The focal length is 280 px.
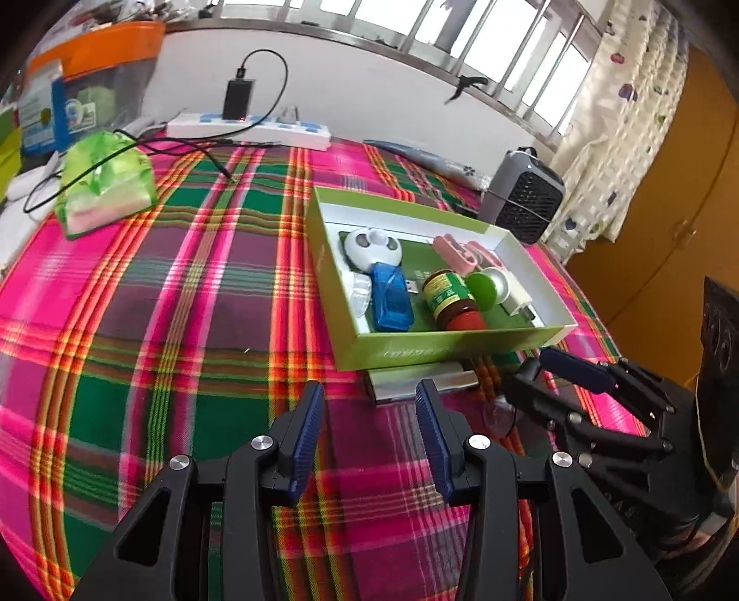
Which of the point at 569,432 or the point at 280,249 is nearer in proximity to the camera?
the point at 569,432

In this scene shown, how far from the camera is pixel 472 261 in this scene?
0.851ft

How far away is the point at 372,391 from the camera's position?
15.0cm

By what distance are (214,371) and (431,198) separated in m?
0.360

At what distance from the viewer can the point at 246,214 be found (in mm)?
212

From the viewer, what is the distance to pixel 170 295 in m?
0.143

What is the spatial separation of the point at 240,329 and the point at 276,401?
0.046 m

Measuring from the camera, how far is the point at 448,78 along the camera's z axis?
1.564 ft

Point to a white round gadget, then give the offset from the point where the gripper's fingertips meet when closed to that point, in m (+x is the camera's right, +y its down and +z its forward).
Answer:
(372, 245), offset (0.003, -0.086, 0.077)

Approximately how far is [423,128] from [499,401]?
655 millimetres

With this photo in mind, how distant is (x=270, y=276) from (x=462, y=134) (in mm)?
680

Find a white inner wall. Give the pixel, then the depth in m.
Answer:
[540, 306], 0.271 m

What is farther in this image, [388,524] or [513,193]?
[513,193]

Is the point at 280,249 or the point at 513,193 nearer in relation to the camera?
the point at 280,249

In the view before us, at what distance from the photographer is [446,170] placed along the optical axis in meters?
0.470

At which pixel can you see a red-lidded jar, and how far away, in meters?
[451, 298], 0.182 meters

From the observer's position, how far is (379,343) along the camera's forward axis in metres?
0.138

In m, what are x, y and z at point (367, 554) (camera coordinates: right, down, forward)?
(0.000, 0.107, 0.094)

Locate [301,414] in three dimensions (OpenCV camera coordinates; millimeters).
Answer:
(-23, 34, 92)

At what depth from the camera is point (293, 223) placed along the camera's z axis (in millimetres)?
225
